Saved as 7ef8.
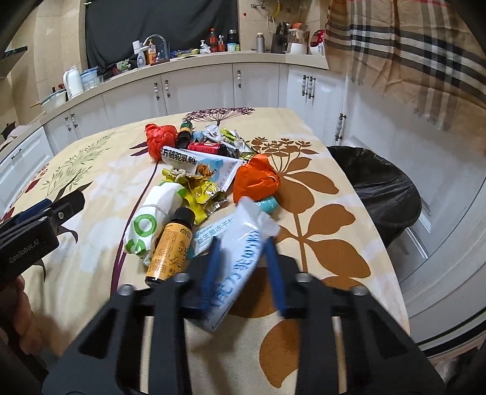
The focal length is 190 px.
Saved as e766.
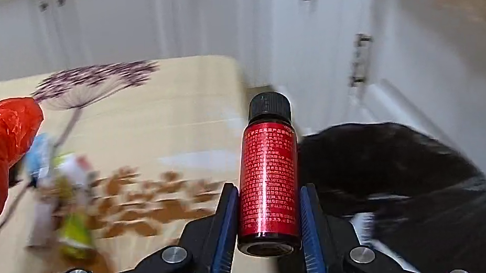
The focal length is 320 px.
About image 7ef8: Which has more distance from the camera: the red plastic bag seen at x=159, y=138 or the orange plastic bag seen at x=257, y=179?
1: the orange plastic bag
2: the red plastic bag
2: the red plastic bag
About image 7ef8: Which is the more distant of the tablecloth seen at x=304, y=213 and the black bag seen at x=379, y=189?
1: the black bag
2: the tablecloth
1: the black bag
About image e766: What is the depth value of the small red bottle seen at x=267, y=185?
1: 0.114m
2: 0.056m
1: 0.114m
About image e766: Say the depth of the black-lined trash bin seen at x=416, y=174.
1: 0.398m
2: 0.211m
1: 0.398m
